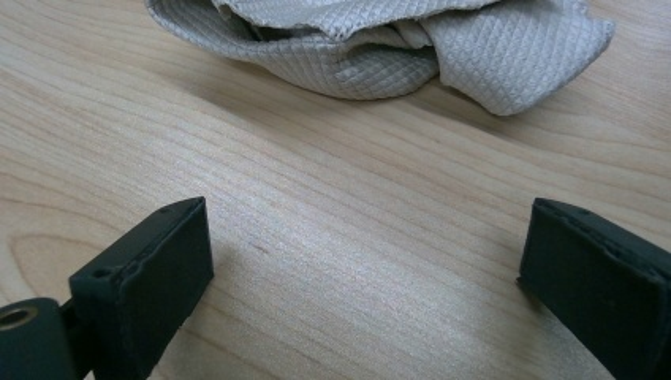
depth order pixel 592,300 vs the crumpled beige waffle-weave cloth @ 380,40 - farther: the crumpled beige waffle-weave cloth @ 380,40
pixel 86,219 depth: 10.5 centimeters
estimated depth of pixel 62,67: 13.5 centimeters
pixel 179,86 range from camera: 13.0 centimeters
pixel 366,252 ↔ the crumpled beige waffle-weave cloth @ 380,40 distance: 6.6 centimeters
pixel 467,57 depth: 10.4 centimeters
